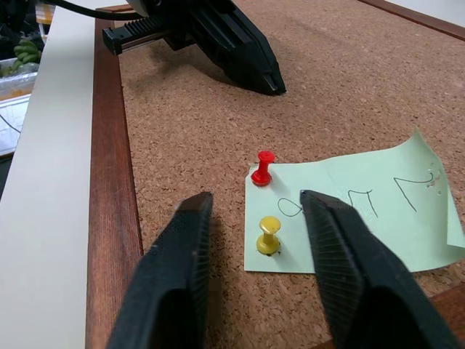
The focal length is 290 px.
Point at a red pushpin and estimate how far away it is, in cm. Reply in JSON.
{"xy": [261, 169], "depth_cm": 11.5}
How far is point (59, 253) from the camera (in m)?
0.106
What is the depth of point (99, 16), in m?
0.235
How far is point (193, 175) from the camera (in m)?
0.125
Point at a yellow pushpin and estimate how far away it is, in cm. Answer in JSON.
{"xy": [268, 235], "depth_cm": 9.2}
